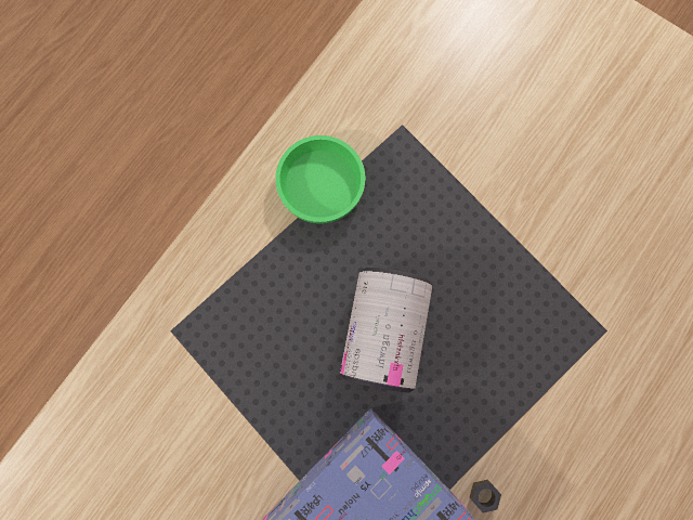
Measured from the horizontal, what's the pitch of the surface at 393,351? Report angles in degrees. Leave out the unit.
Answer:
12
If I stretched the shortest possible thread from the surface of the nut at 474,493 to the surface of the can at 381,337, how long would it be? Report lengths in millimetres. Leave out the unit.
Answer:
116
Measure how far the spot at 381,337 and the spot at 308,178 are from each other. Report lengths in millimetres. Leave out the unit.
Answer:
200
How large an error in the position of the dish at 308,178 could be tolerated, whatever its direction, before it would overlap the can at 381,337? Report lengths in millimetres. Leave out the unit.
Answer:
61
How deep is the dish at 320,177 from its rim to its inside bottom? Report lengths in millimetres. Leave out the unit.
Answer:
21
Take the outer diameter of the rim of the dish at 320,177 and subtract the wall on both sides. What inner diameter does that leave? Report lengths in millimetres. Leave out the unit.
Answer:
85
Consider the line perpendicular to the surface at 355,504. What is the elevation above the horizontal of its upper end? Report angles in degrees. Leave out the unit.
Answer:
90
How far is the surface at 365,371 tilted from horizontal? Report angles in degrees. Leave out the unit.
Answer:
24
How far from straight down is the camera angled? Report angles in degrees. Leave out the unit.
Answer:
9
